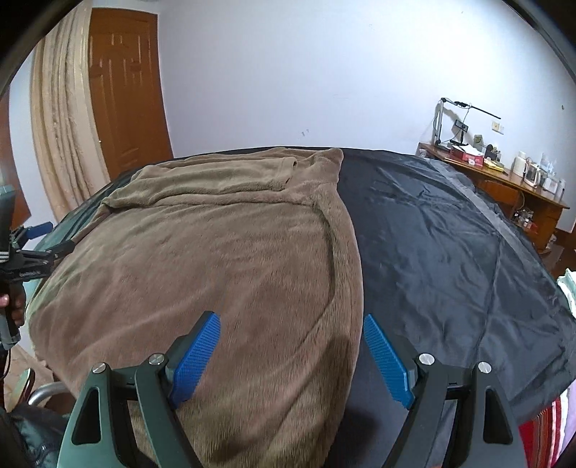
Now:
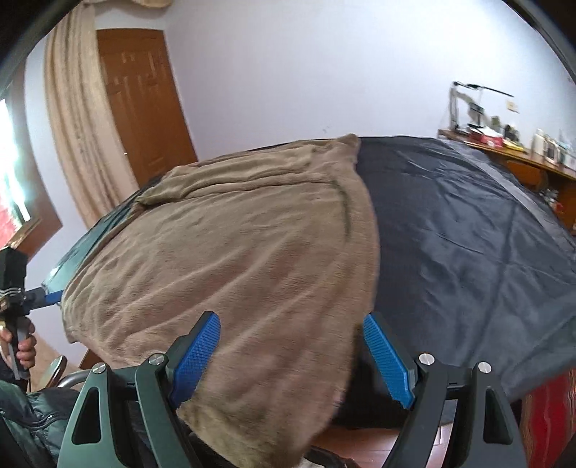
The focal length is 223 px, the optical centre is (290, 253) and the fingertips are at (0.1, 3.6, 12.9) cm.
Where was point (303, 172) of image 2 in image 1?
[281, 190]
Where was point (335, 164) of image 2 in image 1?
[317, 185]
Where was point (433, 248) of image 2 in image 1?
[416, 296]
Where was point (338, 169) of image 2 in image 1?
[321, 192]
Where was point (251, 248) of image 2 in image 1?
[221, 285]
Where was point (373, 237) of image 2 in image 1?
[357, 284]
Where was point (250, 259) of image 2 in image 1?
[221, 300]
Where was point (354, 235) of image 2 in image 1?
[338, 281]
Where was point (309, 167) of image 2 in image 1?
[288, 185]
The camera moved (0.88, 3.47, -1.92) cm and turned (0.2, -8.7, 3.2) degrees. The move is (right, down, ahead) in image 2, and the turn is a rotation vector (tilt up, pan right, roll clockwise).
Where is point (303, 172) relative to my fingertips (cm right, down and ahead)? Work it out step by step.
Match in image 1: (281, 190)
Lens distortion: too large to triangulate
Depth ≈ 31.4 cm
Right of the camera ≈ 1.8 cm
Down from the camera ≈ -12.0 cm
Offset = (right, down, depth) - fingertips = (1.8, -12.0, 31.4) - (0.1, 3.6, 12.9) = (1.7, -15.6, 18.5) cm
If I closed now, would that point be between the fingertips? no
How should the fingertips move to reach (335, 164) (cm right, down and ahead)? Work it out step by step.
Match in image 1: (317, 185)
Lens distortion: too large to triangulate
Depth ≈ 29.8 cm
Right of the camera ≈ 6.4 cm
Down from the camera ≈ -12.7 cm
Offset = (right, down, depth) - fingertips = (6.4, -12.7, 29.8) - (0.1, 3.6, 12.9) = (6.3, -16.3, 16.9) cm
If I closed now, would that point be between the fingertips? no
